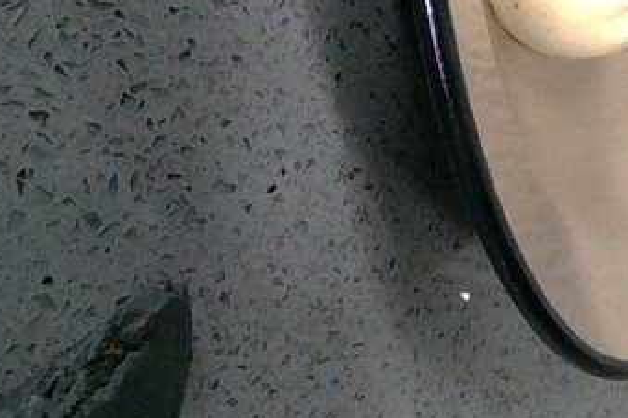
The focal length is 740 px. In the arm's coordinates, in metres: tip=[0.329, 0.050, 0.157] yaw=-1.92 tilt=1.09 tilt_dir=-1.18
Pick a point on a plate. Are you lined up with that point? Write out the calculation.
Plate: pixel (604, 170)
Spot straight below the gripper: (212, 282)
Gap right in the image ≈ 0.108 m
Gap up in the image ≈ 0.027 m
Image right, in the arm's axes = (cos(yaw), sin(yaw)) = (cos(-1.92), sin(-1.92)) = (-0.342, -0.940)
Image up, in the arm's axes = (-sin(yaw), cos(yaw)) = (0.940, -0.342)
Move = gap right × image right + gap up × image up = 0.108 × (-0.342, -0.940) + 0.027 × (0.940, -0.342) = (-0.012, -0.111) m
New position = tip + move = (0.329, 0.050) + (-0.012, -0.111) = (0.317, -0.061) m
Length of the move = √((-0.012)² + (-0.111)²) = 0.112 m
Lined up (within 0.02 m)? 0.112 ≥ 0.02, so no
